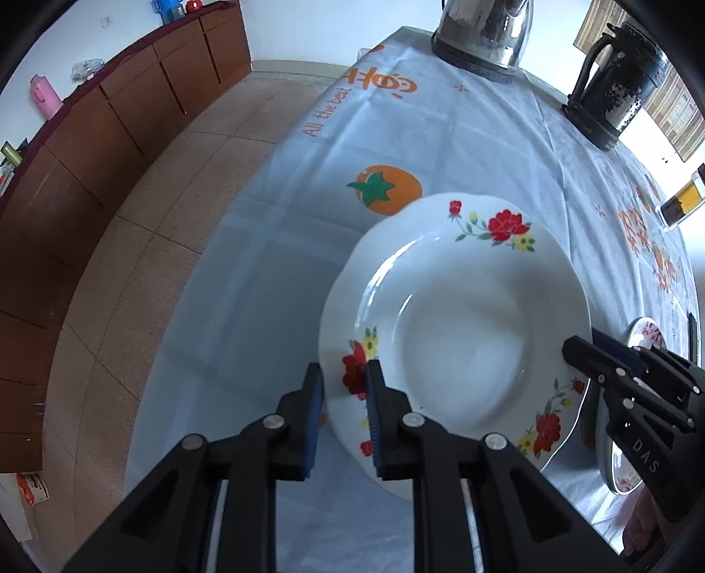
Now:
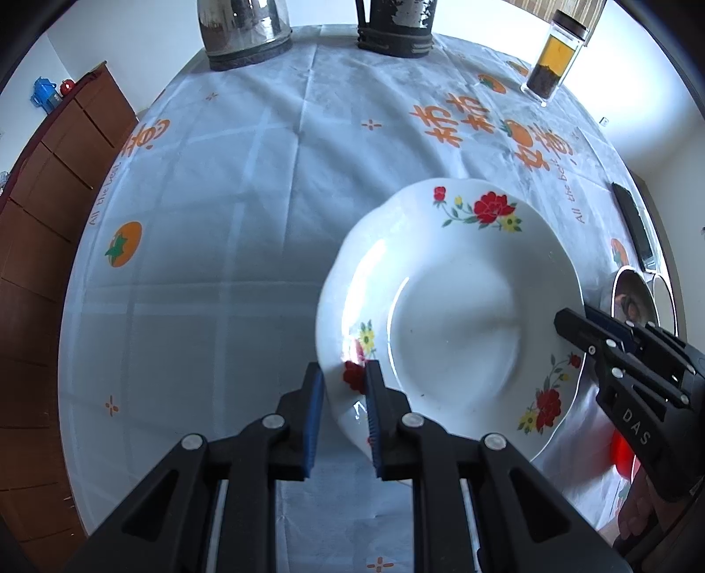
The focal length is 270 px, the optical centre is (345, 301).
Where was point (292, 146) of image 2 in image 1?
[561, 198]
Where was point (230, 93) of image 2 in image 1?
[480, 97]
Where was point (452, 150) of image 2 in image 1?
[636, 259]
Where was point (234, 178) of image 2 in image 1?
[525, 198]
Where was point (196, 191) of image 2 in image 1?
[490, 186]
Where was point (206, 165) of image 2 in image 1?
[492, 164]
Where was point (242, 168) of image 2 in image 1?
[530, 192]
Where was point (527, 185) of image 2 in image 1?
[660, 303]
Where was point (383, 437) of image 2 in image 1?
on the gripper
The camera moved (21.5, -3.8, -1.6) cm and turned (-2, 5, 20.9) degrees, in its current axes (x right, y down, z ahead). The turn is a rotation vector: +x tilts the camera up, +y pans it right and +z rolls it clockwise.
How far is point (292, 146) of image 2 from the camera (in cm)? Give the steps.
Same point in image 1: (561, 198)
Lens distortion: too large to triangulate
Depth ≈ 23.6 cm
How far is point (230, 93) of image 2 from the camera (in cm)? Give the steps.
Same point in image 1: (480, 97)
Lens distortion: too large to triangulate
Depth ≈ 27.1 cm
